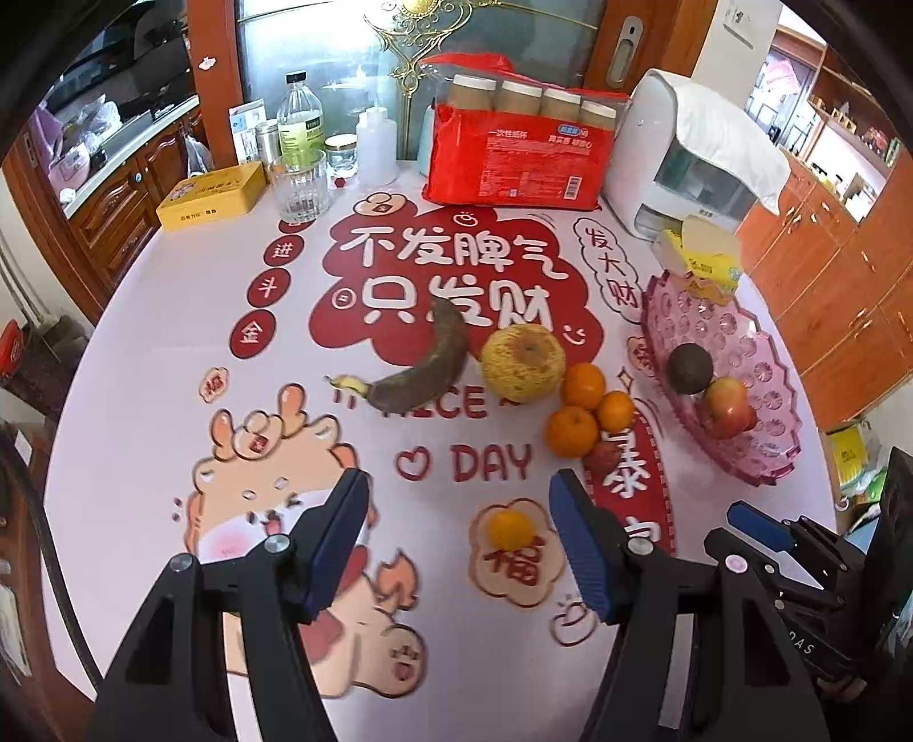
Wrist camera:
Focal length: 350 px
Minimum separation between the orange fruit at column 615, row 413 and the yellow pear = 1.9 inches
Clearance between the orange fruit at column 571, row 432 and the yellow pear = 0.6 inches
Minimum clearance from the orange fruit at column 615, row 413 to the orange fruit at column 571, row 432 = 0.6 inches
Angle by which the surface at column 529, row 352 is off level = 11 degrees
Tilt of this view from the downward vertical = 32 degrees
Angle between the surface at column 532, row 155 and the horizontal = 84 degrees
